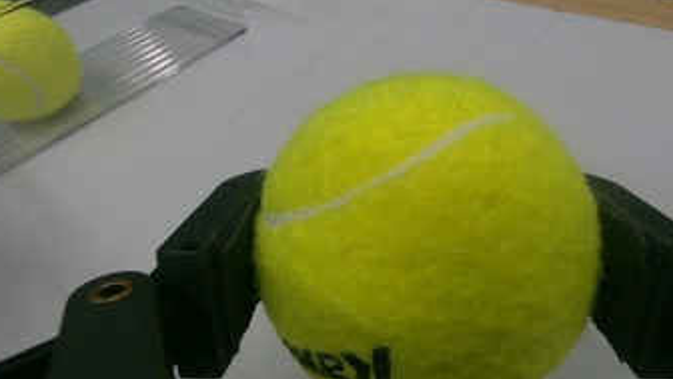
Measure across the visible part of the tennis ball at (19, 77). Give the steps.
Physical size ≈ 5.6 cm
Opposite edges: (19, 9), (19, 119)
Size in pixels = 119 − 9 = 110 px
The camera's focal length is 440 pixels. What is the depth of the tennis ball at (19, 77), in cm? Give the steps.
Distance from the camera = focal length × physical size ÷ size in pixels = 440 × 5.6 ÷ 110 = 22.4 cm
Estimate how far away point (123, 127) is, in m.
0.256
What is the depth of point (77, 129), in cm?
25.7
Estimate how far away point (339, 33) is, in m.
0.314
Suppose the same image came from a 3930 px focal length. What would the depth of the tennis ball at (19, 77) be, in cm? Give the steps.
Distance from the camera = focal length × physical size ÷ size in pixels = 3930 × 5.6 ÷ 110 = 200.1 cm
